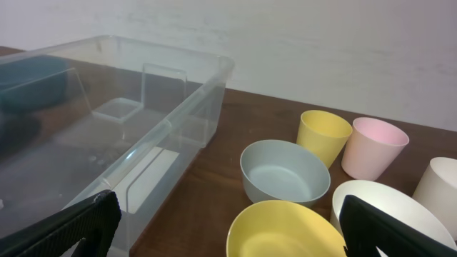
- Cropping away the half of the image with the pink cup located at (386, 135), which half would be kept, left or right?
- Left
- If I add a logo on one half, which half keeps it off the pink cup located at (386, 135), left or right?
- Left
